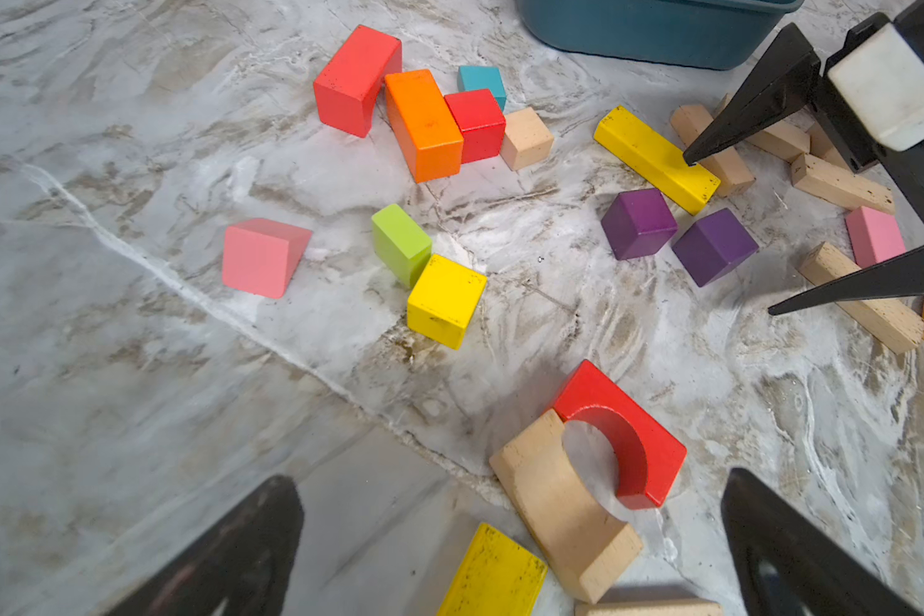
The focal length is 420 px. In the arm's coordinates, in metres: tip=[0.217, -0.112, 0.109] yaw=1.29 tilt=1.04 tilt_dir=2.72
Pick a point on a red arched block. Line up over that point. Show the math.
Red arched block: pixel (651, 455)
Where the gripper would land: (458, 513)
Gap right in the picture ≈ 0.079 m
Gap up in the picture ≈ 0.020 m
Picture right, in the arm's axes = (cos(yaw), sin(yaw)) = (cos(1.29), sin(1.29)) = (0.277, 0.961)
Picture up, in the arm's axes = (-sin(yaw), cos(yaw)) = (-0.961, 0.277)
Move = gap right × picture right + gap up × picture up = 0.079 × (0.277, 0.961) + 0.020 × (-0.961, 0.277) = (0.003, 0.081) m
Target = tip + move = (0.217, -0.112) + (0.003, 0.081) = (0.220, -0.031) m
Length of the move = √(0.003² + 0.081²) = 0.081 m
Lined up already (within 0.02 m)? 0.081 ≥ 0.02, so no
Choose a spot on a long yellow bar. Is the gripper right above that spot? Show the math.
Long yellow bar: pixel (625, 136)
Where the gripper would land: (458, 513)
Gap right in the picture ≈ 0.103 m
Gap up in the picture ≈ 0.214 m
Picture right, in the arm's axes = (cos(yaw), sin(yaw)) = (cos(1.29), sin(1.29)) = (0.277, 0.961)
Picture up, in the arm's axes = (-sin(yaw), cos(yaw)) = (-0.961, 0.277)
Move = gap right × picture right + gap up × picture up = 0.103 × (0.277, 0.961) + 0.214 × (-0.961, 0.277) = (-0.177, 0.158) m
Target = tip + move = (0.217, -0.112) + (-0.177, 0.158) = (0.040, 0.046) m
Length of the move = √((-0.177)² + 0.158²) = 0.237 m
Lined up (within 0.02 m)? 0.237 ≥ 0.02, so no
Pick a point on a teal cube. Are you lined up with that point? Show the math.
Teal cube: pixel (475, 76)
Where the gripper would land: (458, 513)
Gap right in the picture ≈ -0.005 m (measured parallel to the ground, though from here the point appears right of the landing spot)
Gap up in the picture ≈ 0.245 m
Picture right, in the arm's axes = (cos(yaw), sin(yaw)) = (cos(1.29), sin(1.29)) = (0.277, 0.961)
Picture up, in the arm's axes = (-sin(yaw), cos(yaw)) = (-0.961, 0.277)
Move = gap right × picture right + gap up × picture up = -0.005 × (0.277, 0.961) + 0.245 × (-0.961, 0.277) = (-0.237, 0.063) m
Target = tip + move = (0.217, -0.112) + (-0.237, 0.063) = (-0.020, -0.049) m
Length of the move = √((-0.237)² + 0.063²) = 0.245 m
Lined up (within 0.02 m)? 0.245 ≥ 0.02, so no
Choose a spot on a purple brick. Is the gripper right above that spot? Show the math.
Purple brick: pixel (713, 246)
Where the gripper would land: (458, 513)
Gap right in the picture ≈ 0.138 m
Gap up in the picture ≈ 0.125 m
Picture right, in the arm's axes = (cos(yaw), sin(yaw)) = (cos(1.29), sin(1.29)) = (0.277, 0.961)
Picture up, in the arm's axes = (-sin(yaw), cos(yaw)) = (-0.961, 0.277)
Move = gap right × picture right + gap up × picture up = 0.138 × (0.277, 0.961) + 0.125 × (-0.961, 0.277) = (-0.082, 0.167) m
Target = tip + move = (0.217, -0.112) + (-0.082, 0.167) = (0.135, 0.055) m
Length of the move = √((-0.082)² + 0.167²) = 0.186 m
Lined up (within 0.02 m)? 0.186 ≥ 0.02, so no
